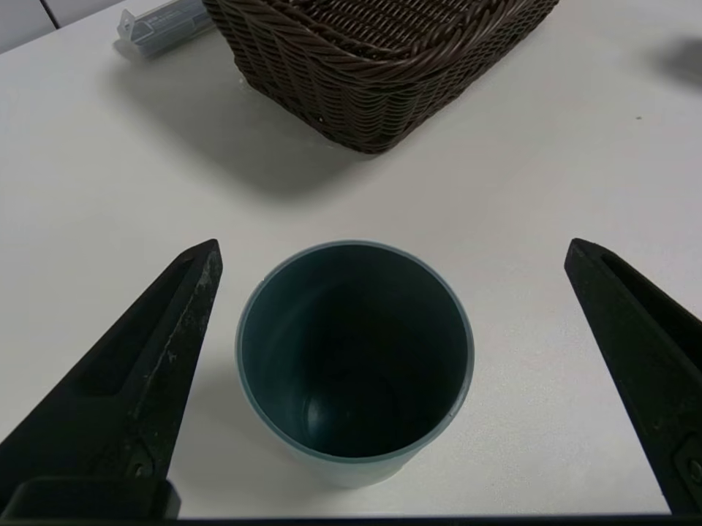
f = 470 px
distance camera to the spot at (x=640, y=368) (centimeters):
9
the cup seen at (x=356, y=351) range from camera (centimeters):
23
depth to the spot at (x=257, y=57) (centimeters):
30
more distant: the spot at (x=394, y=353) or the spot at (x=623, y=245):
spot at (x=623, y=245)
